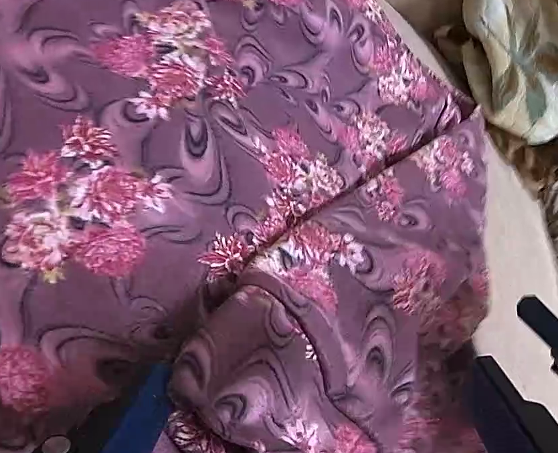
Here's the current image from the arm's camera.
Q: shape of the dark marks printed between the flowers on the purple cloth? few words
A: curved, teardrop-like swirls
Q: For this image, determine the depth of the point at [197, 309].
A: 12.9 cm
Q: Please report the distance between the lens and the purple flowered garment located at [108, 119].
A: 12.6 cm
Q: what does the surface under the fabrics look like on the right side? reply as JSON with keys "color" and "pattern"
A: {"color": "beige", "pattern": "plain"}
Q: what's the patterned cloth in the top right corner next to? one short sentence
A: It's next to the purple flowered fabric.
